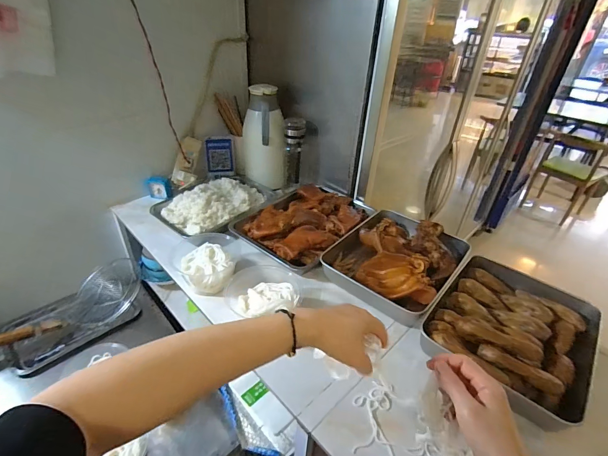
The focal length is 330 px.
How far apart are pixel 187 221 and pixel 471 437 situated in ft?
2.328

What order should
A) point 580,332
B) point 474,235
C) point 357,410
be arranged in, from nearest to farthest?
point 357,410 → point 580,332 → point 474,235

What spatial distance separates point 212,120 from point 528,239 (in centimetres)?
230.0

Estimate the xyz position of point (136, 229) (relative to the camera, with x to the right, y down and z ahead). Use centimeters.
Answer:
(-45.2, 0.5, 88.3)

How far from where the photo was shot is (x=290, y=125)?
93.0 centimetres

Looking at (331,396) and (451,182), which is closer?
(331,396)

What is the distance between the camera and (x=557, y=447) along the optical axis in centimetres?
47.9

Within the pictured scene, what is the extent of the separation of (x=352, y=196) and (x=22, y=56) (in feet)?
2.588

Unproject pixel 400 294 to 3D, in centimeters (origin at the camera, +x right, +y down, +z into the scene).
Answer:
(19.7, 13.6, 67.0)

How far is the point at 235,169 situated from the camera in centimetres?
108.8

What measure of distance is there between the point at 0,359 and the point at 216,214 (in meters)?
0.635

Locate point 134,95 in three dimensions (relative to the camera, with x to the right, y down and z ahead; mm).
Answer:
(-481, -377, 932)

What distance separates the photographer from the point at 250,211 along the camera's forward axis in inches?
34.45

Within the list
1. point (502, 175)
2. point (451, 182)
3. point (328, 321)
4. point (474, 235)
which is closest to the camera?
point (328, 321)

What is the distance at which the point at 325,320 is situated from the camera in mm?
336

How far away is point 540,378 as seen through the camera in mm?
503

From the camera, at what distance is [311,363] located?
56.2 cm

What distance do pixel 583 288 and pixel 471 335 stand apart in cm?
228.0

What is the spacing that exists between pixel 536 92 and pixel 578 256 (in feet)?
3.733

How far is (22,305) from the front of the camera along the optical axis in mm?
899

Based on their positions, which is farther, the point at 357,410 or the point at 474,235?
the point at 474,235

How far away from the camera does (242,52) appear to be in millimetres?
976
